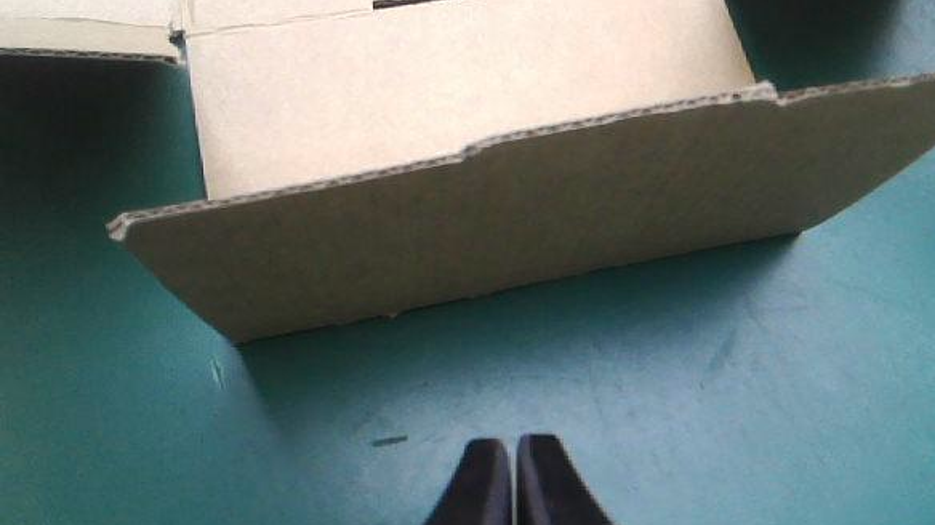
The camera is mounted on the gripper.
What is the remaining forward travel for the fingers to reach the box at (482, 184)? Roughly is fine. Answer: Estimated 5 centimetres.
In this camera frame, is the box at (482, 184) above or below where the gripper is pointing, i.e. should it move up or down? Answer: The gripper should go up.
